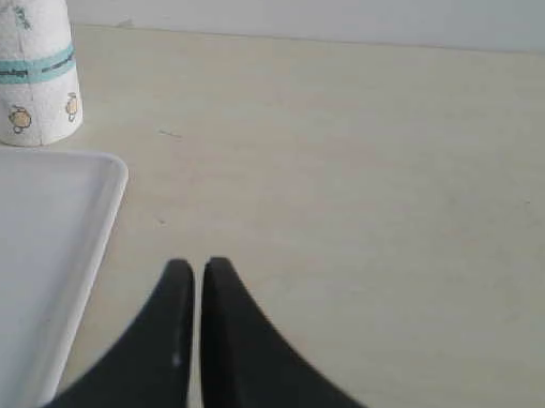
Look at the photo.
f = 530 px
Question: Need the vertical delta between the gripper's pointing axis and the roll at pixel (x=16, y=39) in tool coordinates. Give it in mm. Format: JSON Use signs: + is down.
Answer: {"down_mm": -12}

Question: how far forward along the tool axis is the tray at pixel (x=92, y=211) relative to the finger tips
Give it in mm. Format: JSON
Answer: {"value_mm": 257}

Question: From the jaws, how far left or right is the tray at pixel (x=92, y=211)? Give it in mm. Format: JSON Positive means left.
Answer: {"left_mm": 79}

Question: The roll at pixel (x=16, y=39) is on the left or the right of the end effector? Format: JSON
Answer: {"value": "left"}

